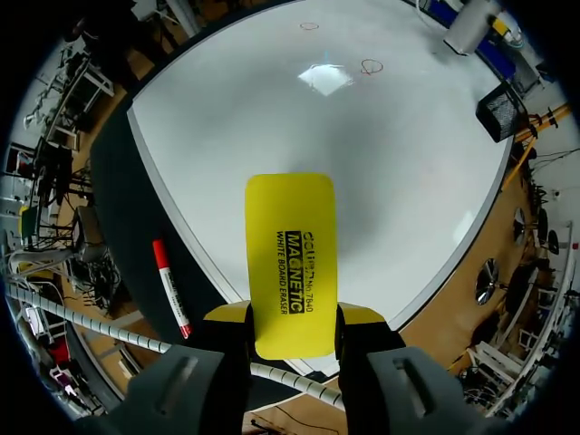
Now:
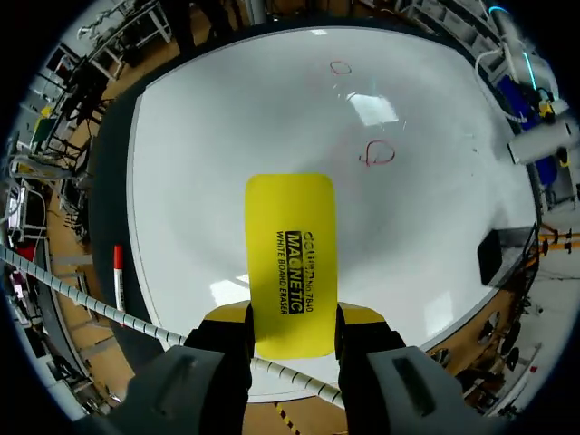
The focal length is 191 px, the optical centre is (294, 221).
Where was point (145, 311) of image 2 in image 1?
[215, 299]
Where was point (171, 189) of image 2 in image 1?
[209, 145]
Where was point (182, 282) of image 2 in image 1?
hidden
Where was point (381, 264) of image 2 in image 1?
[420, 134]
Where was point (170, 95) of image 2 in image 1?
[167, 89]
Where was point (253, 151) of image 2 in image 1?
[279, 87]
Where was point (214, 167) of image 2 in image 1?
[249, 109]
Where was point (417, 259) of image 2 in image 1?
[440, 126]
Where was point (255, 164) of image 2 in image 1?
[286, 94]
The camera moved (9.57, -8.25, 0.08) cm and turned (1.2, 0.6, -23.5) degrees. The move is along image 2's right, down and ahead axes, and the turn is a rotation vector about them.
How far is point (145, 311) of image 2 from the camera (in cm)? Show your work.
In image 1: (215, 299)
Lens distortion: too large to triangulate
Depth by eye ≈ 19.5 cm
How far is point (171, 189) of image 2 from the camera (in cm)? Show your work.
In image 1: (209, 145)
Lens distortion: too large to triangulate
Depth by eye ≈ 20.5 cm
